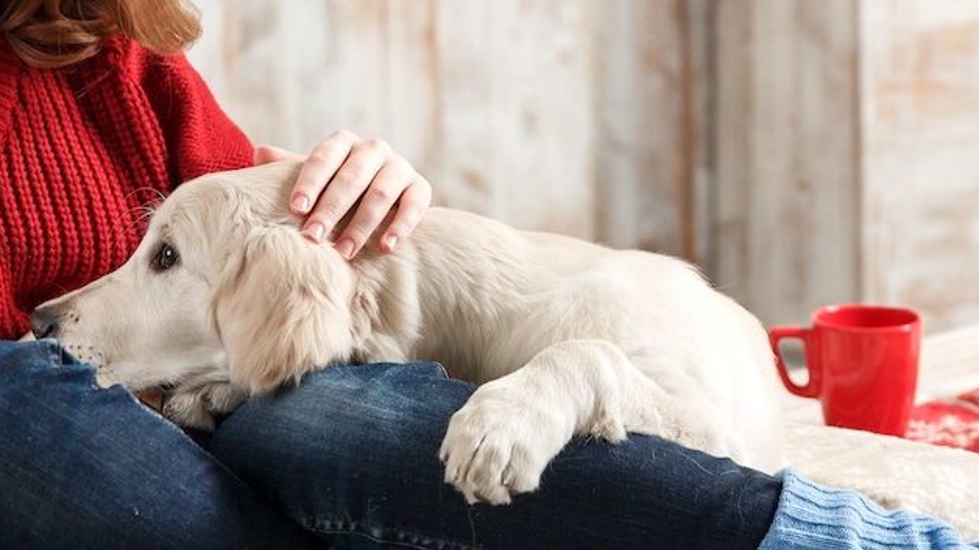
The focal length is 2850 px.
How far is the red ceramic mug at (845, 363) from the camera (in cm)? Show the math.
Opposite edges: (769, 339), (922, 339)
Real span ≈ 11.0 cm
Apparent span = 922 - 769 = 153 px
Depth = focal length × real span / apparent span = 2850 × 11.0 / 153 = 204.9 cm
